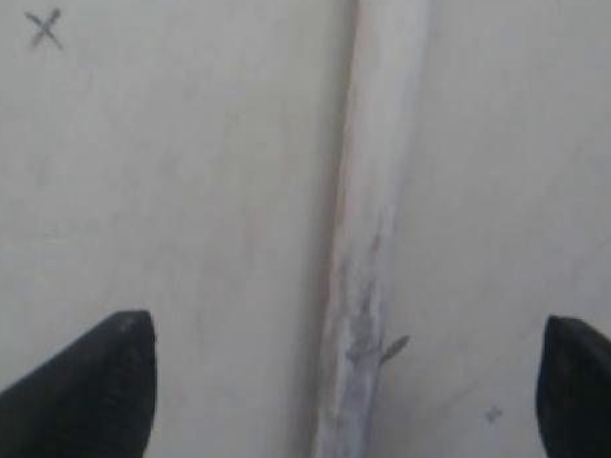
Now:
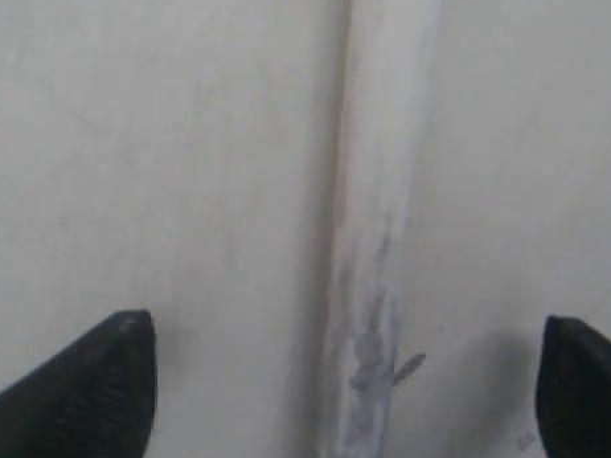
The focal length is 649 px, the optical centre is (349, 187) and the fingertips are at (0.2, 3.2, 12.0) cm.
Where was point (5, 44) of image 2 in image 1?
[75, 76]
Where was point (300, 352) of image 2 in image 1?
[304, 332]
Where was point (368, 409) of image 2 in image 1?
[360, 379]
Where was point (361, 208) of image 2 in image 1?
[357, 212]
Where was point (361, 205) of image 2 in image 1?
[357, 210]
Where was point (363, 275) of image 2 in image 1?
[357, 266]
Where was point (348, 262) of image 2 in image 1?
[346, 255]
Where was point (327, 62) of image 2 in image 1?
[332, 96]
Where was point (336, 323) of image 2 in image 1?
[335, 305]
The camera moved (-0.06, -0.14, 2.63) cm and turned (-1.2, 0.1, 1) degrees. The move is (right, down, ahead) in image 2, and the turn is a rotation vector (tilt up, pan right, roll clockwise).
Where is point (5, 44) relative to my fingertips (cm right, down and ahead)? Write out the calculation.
Same point in image 1: (75, 76)
Lens distortion: small
With the camera's turn undone = (75, 76) rotated by (1.2, -0.1, -1) degrees = (71, 67)
Parallax in x = 71 - 5 = 66 px
Pixels from centre = 71 - 349 = -278 px
Depth = (focal length × move right - pixels from centre × move ahead) / parallax = (649 × (-0.06) - (-278) × 2.63) / 66 = (-38.94 - (-731.14)) / 66 = 692.2 / 66 = 10.5 cm
Right of the camera = (x - centre x) × depth / focal length = (5 - 349) × 10.5 / 649 = -5.6 cm
Down from the camera = (y - centre y) × depth / focal length = (44 - 187) × 10.5 / 649 = -2.3 cm
From the fingertips = (right, down, depth) - fingertips = (-5.6, -2.3, 10.5) - (0.2, 3.2, 12.0) = (-5.8, -5.5, -1.5) cm
Would the fingertips close on that exact spot? no
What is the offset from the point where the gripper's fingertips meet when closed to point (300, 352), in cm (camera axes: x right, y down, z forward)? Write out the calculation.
Same point in image 1: (304, 332)
Lens distortion: small
With the camera's turn undone = (304, 332) rotated by (1.2, -0.1, -1) degrees = (305, 319)
Parallax in y = 319 - 352 = -33 px
Pixels from centre = 319 - 187 = 132 px
Depth = (focal length × move down - pixels from centre × move ahead) / parallax = (649 × (-0.14) - 132 × 2.63) / (-33) = (-90.86 - 347.16) / (-33) = -438.02 / (-33) = 13.3 cm
Right of the camera = (x - centre x) × depth / focal length = (300 - 349) × 13.3 / 649 = -1.0 cm
Down from the camera = (y - centre y) × depth / focal length = (352 - 187) × 13.3 / 649 = 3.4 cm
From the fingertips = (right, down, depth) - fingertips = (-1.0, 3.4, 13.3) - (0.2, 3.2, 12.0) = (-1.2, 0.2, 1.3) cm
Would the fingertips close on that exact spot? maybe
